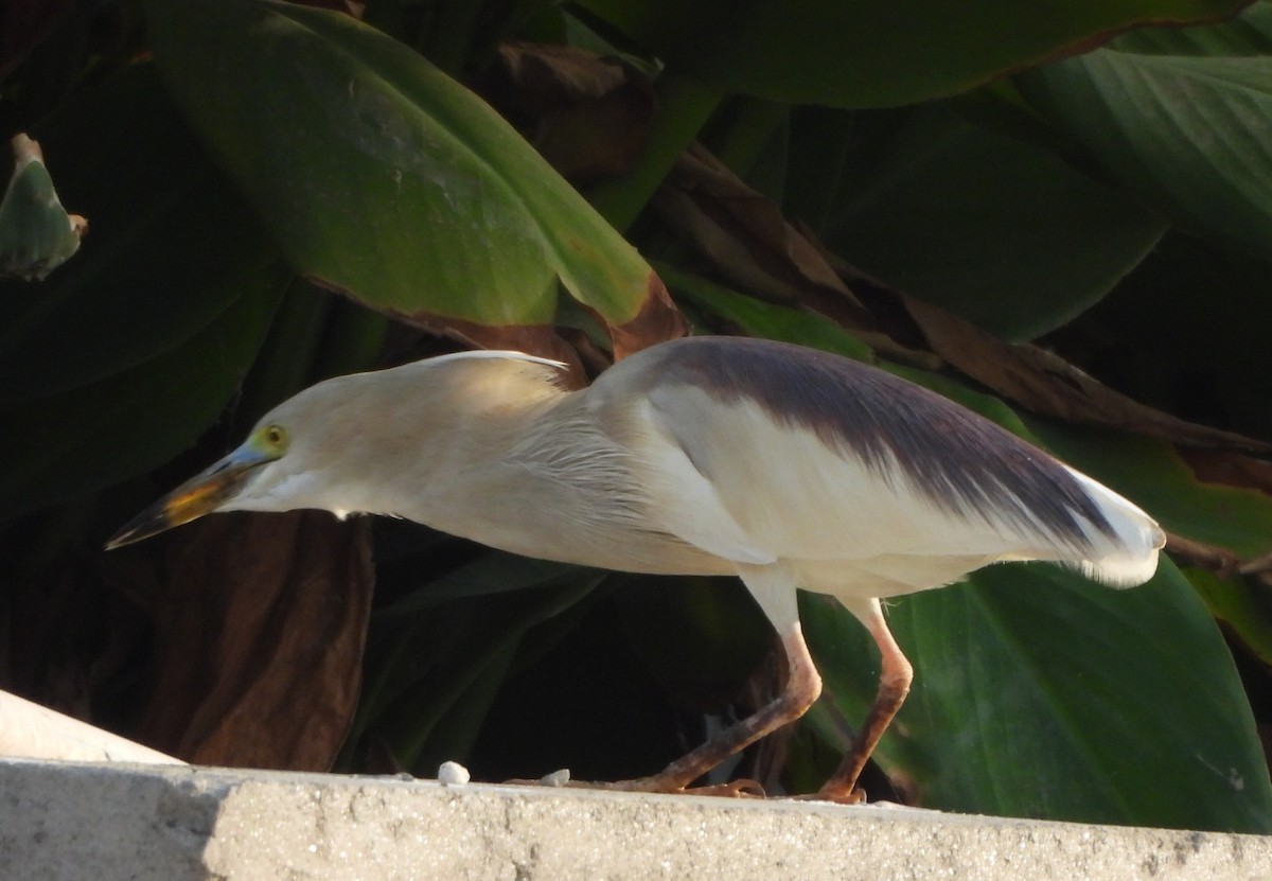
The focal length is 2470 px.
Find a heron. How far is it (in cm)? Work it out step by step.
Location: (688, 489)
Opposite edges: (123, 527), (1162, 543)
Size in the image = √((1162 − 123)² + (543 − 527)²) = 1039 px
Real size ≈ 37.0 cm
Distance from the camera = focal length × real size ÷ size in the image = 2470 × 37.0 ÷ 1039 = 88.0 cm
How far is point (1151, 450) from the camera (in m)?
1.18
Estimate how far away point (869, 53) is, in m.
1.05
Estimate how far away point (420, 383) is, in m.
0.92
